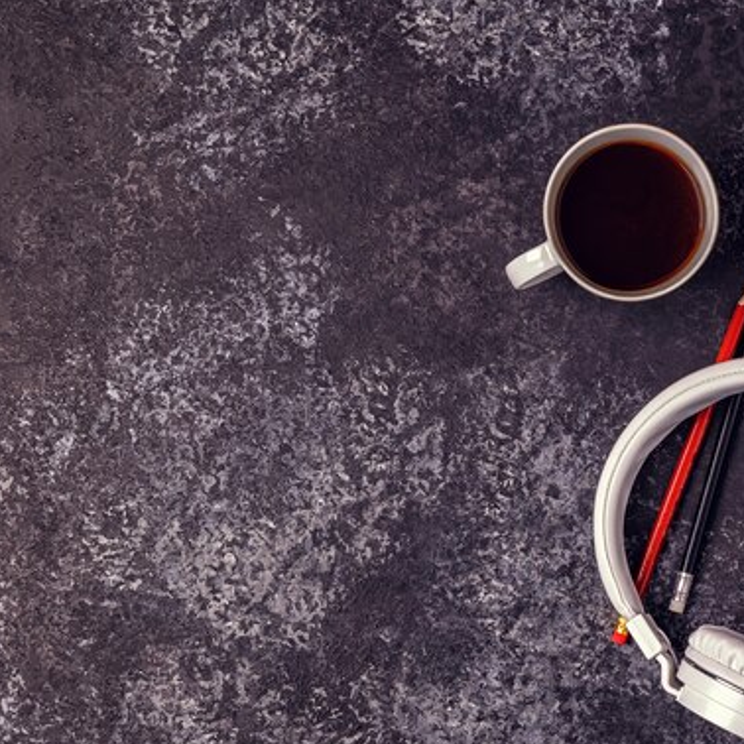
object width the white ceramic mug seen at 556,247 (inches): 3.3
